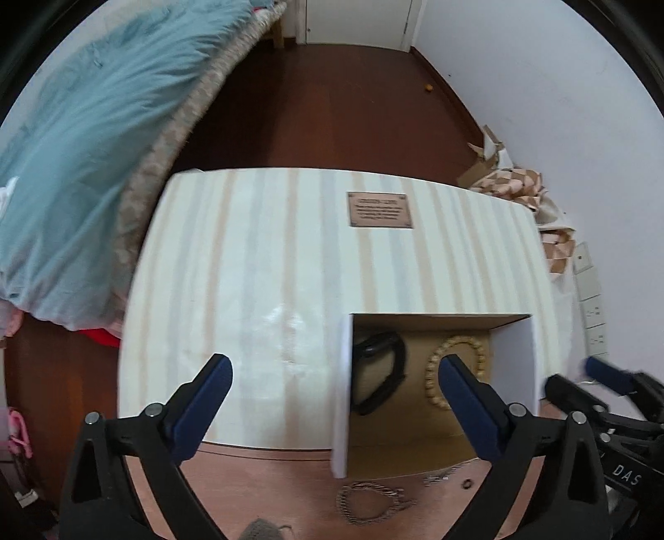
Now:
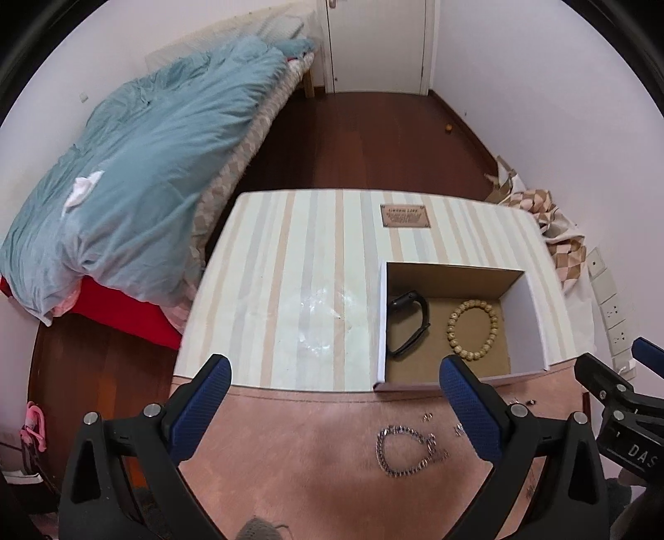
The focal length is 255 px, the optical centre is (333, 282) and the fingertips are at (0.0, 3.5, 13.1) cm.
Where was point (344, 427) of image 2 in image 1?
[302, 483]
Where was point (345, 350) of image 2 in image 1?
[298, 401]
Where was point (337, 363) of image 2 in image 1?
[289, 417]
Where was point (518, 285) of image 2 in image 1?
[518, 326]
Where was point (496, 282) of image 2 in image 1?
[491, 321]
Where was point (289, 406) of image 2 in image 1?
[241, 462]
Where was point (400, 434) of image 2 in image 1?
[363, 489]
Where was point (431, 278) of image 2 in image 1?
[411, 322]
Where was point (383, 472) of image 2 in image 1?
[347, 520]
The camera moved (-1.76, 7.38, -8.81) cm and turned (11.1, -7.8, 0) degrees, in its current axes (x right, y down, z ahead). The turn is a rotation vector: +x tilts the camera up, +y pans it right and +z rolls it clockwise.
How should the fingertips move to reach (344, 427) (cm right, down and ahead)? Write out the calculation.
In image 1: (302, 483)
Lens distortion: too large to triangulate
Depth by eye ~ 23.7 cm
Right of the camera ~ 1.1 cm
Down from the camera ~ 15.3 cm
From the fingertips = (right, down, depth) - fingertips = (1.1, 15.3, 23.7) - (0.0, 3.5, 13.1) = (1.1, 11.8, 10.6) cm
Between the fingers? no
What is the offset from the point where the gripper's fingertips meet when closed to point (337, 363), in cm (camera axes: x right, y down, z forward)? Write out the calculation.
In image 1: (289, 417)
Lens distortion: too large to triangulate
Depth by eye ~ 27.4 cm
Right of the camera ~ 0.4 cm
Down from the camera ~ 9.1 cm
From the fingertips = (right, down, depth) - fingertips = (0.4, 9.1, 27.4) - (0.0, 3.5, 13.1) = (0.4, 5.6, 14.3) cm
Between the fingers? no
